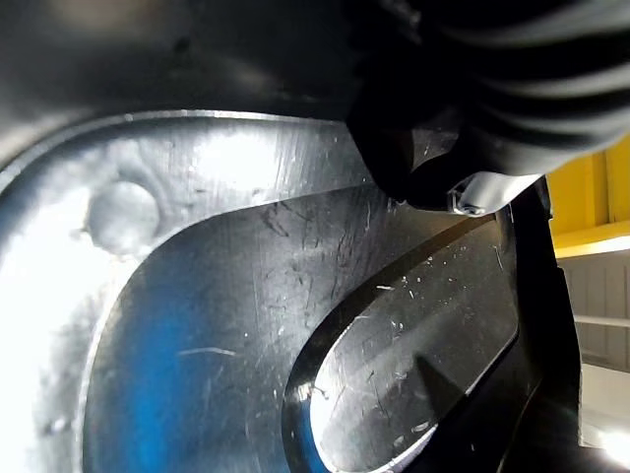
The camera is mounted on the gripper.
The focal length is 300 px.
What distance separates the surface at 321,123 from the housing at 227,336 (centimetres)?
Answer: About 5.4 cm, straight-line.
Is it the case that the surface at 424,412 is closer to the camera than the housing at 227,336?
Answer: nope
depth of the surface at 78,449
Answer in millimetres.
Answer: The surface at 78,449 sits about 46 mm away.
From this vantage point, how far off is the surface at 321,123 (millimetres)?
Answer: Depth: 72 mm.
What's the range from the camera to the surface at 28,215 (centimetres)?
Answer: 4.3 cm.
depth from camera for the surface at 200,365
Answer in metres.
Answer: The depth is 0.061 m.
